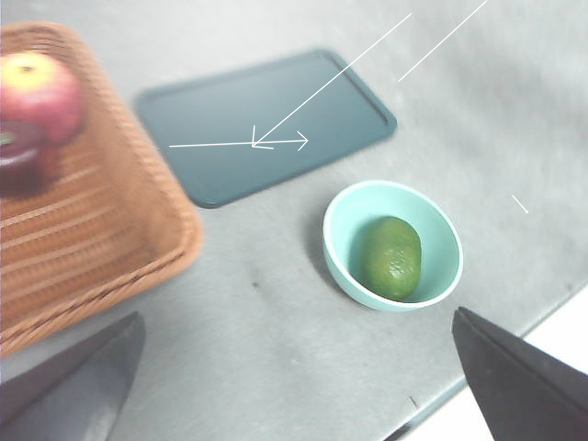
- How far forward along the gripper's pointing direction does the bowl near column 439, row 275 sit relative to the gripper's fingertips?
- Looks like 21.2 centimetres.
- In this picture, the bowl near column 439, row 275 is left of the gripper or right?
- Right for the bowl near column 439, row 275.
